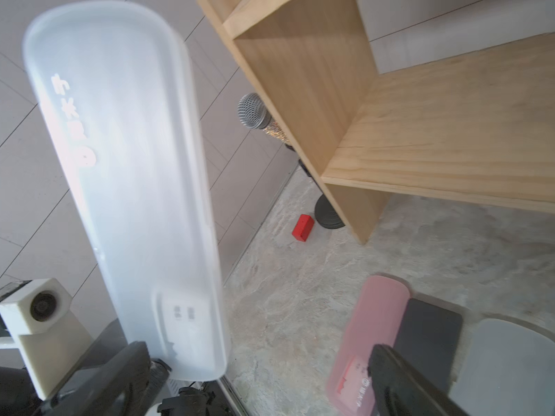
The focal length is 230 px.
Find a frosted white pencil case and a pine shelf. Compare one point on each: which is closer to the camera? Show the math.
Frosted white pencil case: pixel (129, 180), depth ≈ 11.7 cm
Pine shelf: pixel (458, 137), depth ≈ 25.2 cm
Compare the depths: 11.7 < 25.2
Closer: frosted white pencil case
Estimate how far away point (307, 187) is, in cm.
68.5
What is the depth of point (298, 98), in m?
0.297
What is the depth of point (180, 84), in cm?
10.4
